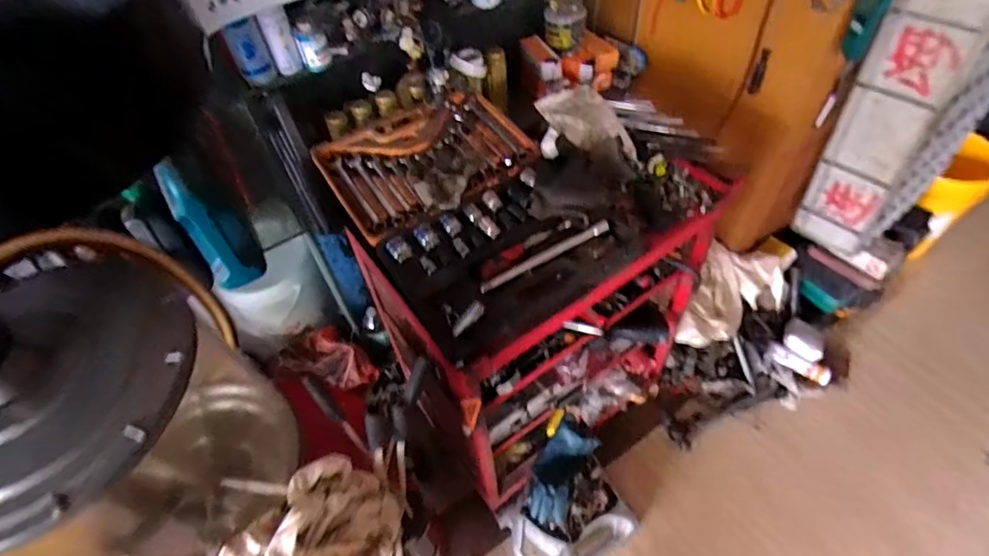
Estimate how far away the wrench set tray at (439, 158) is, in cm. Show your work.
Opposite edges: (338, 202), (511, 119)
Actual size ≈ 40.5 cm
Size in pixels = √((511 - 338)² + (202 - 119)²) = 192 px
Focal length ≈ 520 px
Distance = focal length · actual size / size in pixels = 520 · 40.5 / 192 = 109.7 cm
